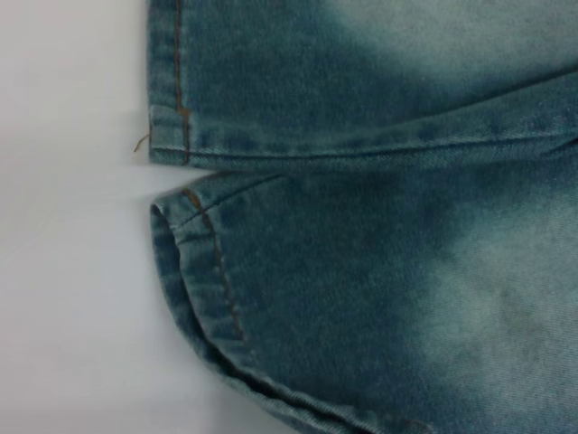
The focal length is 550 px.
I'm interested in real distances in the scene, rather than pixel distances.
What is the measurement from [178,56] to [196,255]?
92 mm

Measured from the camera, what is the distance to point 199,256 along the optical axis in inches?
9.27

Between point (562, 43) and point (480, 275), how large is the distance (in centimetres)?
11.8

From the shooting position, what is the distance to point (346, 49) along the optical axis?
0.847 feet

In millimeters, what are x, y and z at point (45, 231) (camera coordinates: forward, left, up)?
(238, 102, -5)

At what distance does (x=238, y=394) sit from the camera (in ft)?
0.76

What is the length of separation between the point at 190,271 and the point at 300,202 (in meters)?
0.06

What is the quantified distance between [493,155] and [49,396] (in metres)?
0.21

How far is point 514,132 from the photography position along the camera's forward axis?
23.0cm

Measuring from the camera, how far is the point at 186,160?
237 millimetres

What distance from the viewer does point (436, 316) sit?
239 mm

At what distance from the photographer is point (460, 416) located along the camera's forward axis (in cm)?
23.3

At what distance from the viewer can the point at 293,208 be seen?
0.798 ft

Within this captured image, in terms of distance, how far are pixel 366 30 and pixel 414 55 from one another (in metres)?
0.03

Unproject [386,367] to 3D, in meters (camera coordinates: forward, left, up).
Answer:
(0.235, -0.044, -0.063)

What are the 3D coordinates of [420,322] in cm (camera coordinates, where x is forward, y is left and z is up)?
(23.8, -5.9, -4.4)

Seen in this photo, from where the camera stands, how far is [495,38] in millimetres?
262

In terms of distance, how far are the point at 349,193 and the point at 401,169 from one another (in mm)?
28
